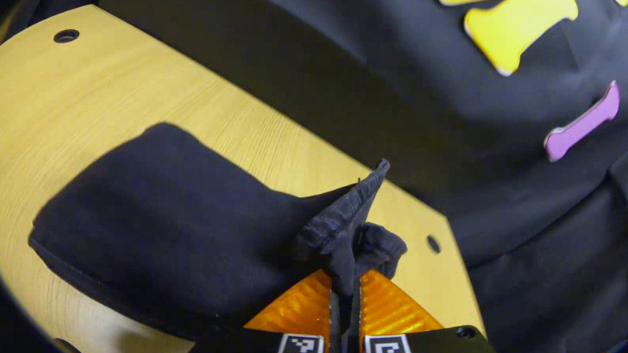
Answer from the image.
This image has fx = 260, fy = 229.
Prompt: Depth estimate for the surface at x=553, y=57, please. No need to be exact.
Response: ~27 cm.

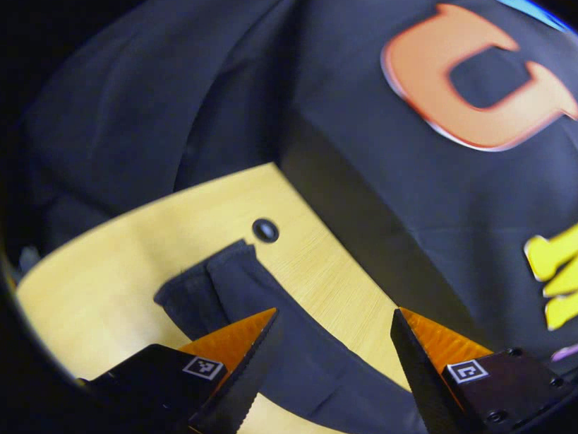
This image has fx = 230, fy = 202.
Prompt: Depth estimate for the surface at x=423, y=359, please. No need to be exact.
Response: ~7 cm.

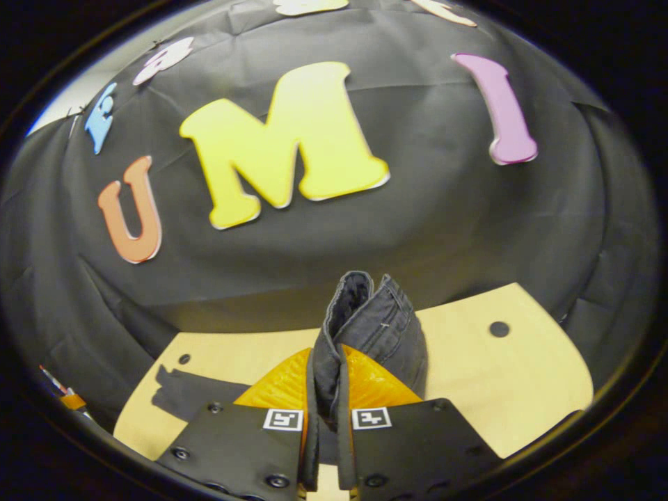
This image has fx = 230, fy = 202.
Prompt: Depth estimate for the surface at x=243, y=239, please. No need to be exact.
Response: ~44 cm.

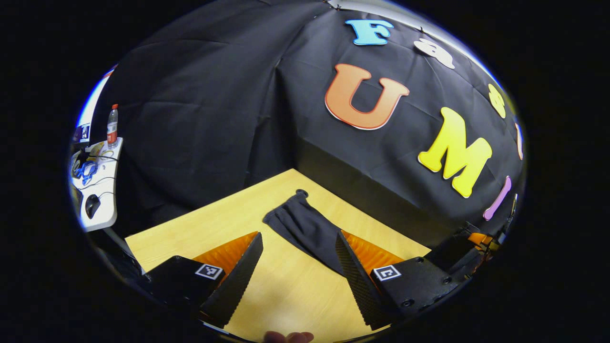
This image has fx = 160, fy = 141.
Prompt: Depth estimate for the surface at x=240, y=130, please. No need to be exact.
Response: ~67 cm.

